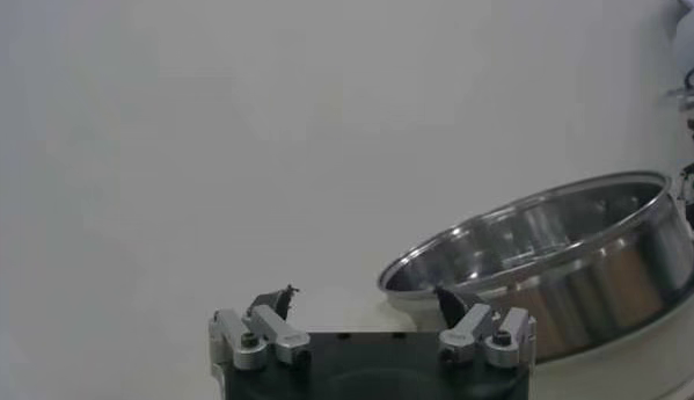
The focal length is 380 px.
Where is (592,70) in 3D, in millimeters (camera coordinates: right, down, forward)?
(539, -284, 837)

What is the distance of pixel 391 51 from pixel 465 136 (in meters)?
0.223

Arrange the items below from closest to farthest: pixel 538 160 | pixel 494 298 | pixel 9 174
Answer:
1. pixel 494 298
2. pixel 9 174
3. pixel 538 160

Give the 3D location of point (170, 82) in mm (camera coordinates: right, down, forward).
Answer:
(-313, -207, 675)

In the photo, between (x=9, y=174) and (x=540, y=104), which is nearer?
(x=9, y=174)

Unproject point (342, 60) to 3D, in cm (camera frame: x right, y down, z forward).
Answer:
(-0.9, -26.5, 73.3)

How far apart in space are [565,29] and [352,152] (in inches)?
21.75

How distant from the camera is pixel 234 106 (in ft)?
2.279

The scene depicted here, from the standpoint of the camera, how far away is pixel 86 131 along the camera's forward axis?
25.53 inches

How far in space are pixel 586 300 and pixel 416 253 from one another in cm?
24.9

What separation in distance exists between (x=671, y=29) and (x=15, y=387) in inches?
59.57

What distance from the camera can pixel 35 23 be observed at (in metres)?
0.633

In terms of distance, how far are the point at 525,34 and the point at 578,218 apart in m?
0.512

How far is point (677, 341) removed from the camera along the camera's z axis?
290 millimetres

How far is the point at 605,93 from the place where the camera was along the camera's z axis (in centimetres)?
83.9

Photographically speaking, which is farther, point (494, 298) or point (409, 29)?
point (409, 29)

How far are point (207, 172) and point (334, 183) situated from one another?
230 mm

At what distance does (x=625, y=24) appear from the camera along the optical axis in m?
0.861

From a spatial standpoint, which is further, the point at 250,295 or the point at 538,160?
the point at 538,160

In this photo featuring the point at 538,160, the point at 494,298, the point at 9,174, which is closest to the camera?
the point at 494,298

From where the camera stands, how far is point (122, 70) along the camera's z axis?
25.97 inches

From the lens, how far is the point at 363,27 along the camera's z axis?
743 mm

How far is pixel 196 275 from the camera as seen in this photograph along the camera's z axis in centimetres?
67.8
